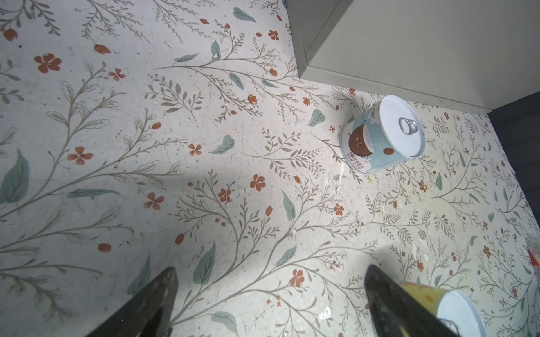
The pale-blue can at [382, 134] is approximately 6.9 centimetres in width.
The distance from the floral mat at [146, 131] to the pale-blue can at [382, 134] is 23.3 centimetres.
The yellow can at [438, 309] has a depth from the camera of 16.4 centimetres.
